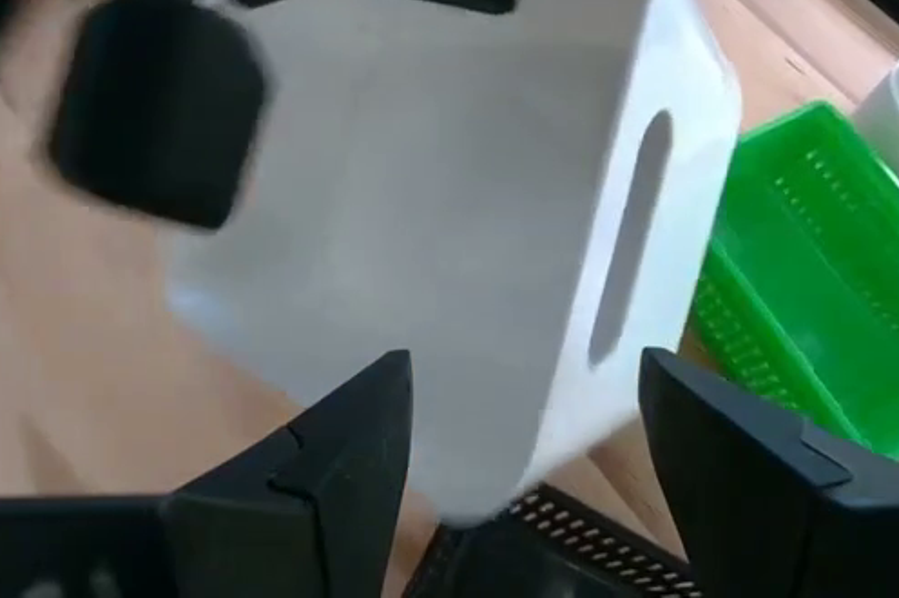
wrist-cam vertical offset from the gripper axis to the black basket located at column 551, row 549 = down 155 mm
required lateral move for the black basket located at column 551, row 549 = right
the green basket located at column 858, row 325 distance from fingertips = 299 mm
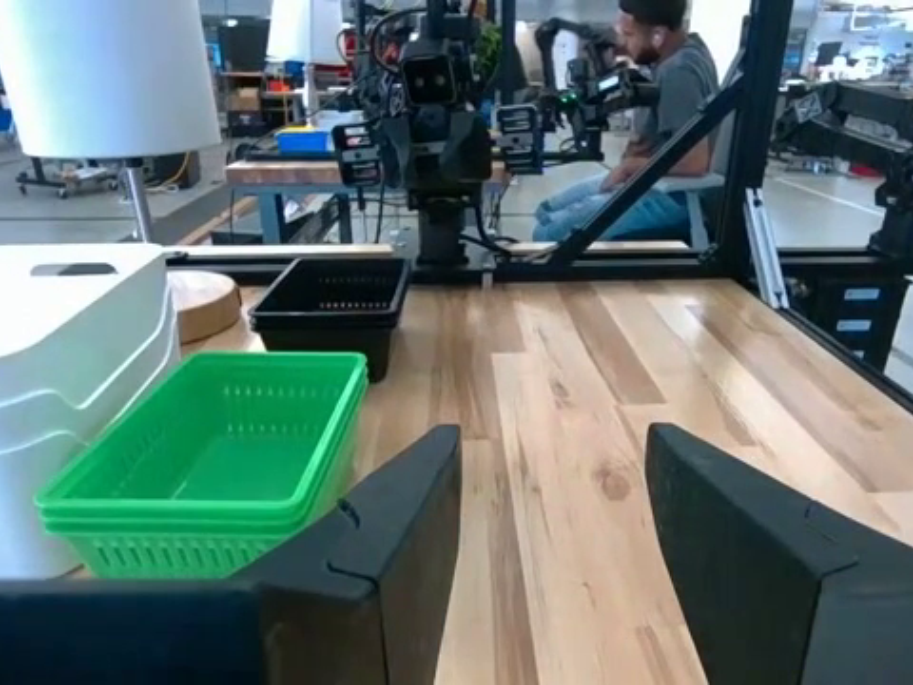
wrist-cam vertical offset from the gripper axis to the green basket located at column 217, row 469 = down 150 mm
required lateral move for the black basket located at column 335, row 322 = left
